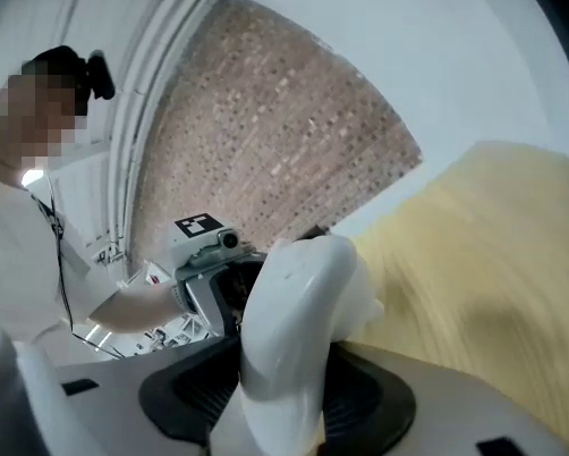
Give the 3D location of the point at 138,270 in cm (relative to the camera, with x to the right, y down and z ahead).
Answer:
(-345.9, 90.8, 318.5)

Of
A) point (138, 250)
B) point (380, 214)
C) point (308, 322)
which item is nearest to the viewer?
point (308, 322)

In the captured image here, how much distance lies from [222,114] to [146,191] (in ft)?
5.128

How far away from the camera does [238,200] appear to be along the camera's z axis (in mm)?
1759

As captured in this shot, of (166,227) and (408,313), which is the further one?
(166,227)

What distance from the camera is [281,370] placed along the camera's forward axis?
6.0 cm

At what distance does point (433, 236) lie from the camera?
0.232 meters

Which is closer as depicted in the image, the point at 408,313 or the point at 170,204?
the point at 408,313

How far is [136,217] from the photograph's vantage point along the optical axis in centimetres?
229.4

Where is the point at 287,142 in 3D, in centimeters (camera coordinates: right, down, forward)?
(2.8, -72.4, 139.5)

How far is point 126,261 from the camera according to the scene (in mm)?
3012

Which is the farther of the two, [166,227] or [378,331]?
[166,227]

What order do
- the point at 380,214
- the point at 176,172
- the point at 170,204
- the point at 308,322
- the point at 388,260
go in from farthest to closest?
the point at 170,204, the point at 176,172, the point at 380,214, the point at 388,260, the point at 308,322

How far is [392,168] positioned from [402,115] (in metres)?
0.426

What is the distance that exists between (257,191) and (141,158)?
5.456 feet

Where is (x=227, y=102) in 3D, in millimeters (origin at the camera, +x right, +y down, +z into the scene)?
(-481, -1116, 1316)

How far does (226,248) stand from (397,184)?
1.578 meters

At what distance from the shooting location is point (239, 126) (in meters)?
1.402

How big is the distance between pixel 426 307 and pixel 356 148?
1.409m

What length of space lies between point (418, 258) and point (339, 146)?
131.6cm

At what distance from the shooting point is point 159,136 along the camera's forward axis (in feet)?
5.172

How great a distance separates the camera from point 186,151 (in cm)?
161.0

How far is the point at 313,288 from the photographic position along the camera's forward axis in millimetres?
65
